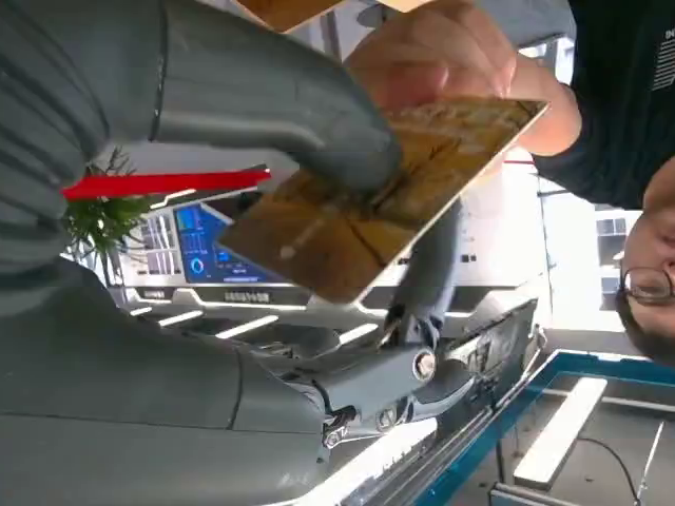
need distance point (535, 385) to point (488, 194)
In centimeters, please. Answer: Approx. 202 cm.
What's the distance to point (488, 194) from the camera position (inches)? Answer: Approx. 187 in.
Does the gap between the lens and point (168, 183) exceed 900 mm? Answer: Yes.
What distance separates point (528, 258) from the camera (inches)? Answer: Approx. 187 in.
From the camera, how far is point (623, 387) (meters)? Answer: Approx. 3.63 m.
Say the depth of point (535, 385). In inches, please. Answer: Approx. 149 in.
